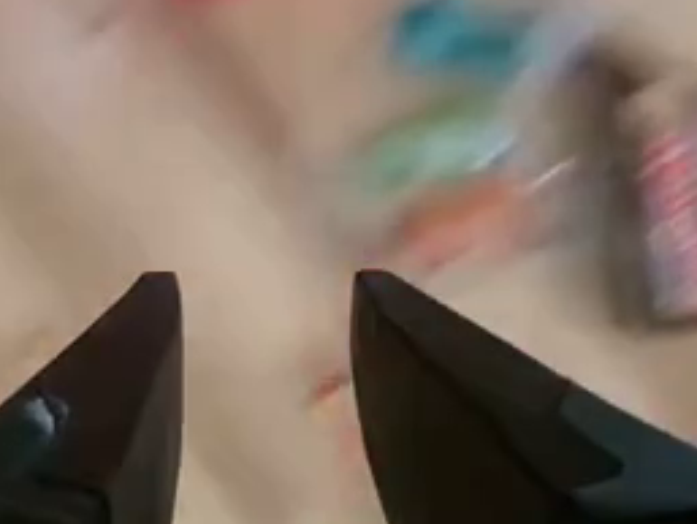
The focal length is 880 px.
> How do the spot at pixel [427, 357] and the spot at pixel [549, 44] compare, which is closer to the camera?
spot at pixel [427, 357]
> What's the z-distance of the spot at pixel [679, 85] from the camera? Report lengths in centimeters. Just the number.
30.6
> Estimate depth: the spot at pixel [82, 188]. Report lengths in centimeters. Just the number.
29.3
